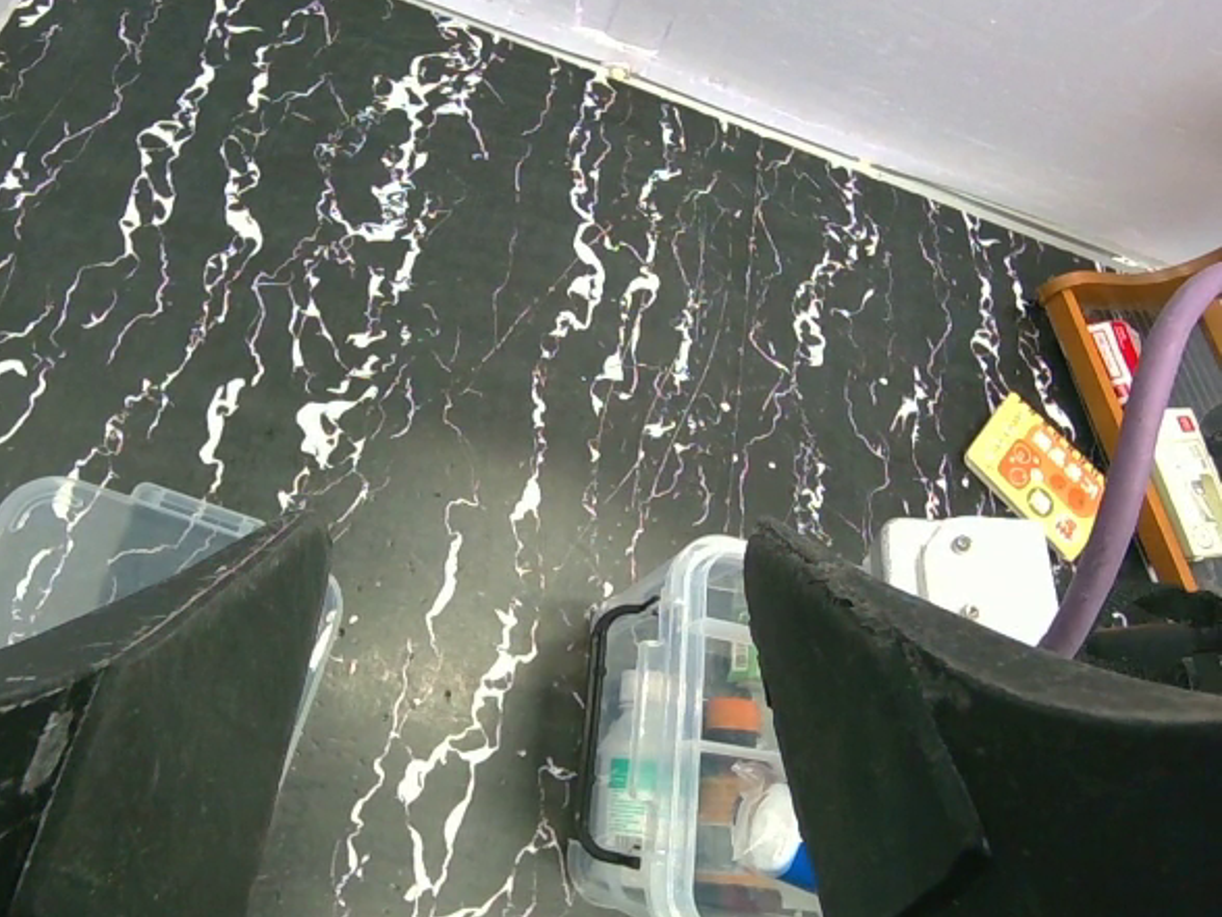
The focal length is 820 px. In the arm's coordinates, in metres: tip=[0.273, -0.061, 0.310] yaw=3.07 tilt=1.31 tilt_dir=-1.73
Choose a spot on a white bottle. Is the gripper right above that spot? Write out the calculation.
White bottle: pixel (620, 822)
Spot straight below the gripper: (366, 703)
Offset right in the image ≈ 0.118 m
Offset up in the image ≈ -0.054 m
Image right, in the arm's axes = (cos(yaw), sin(yaw)) = (cos(3.07), sin(3.07)) = (-0.997, 0.072)
Image up, in the arm's axes = (-sin(yaw), cos(yaw)) = (-0.072, -0.997)
Move = offset right × image right + offset up × image up = 0.118 × (-0.997, 0.072) + (-0.054) × (-0.072, -0.997) = (-0.114, 0.062) m
Target = tip + move = (0.273, -0.061) + (-0.114, 0.062) = (0.159, 0.001) m
Distance to move = √((-0.114)² + 0.062²) = 0.130 m
Lined up (within 0.02 m)? 0.130 ≥ 0.02, so no
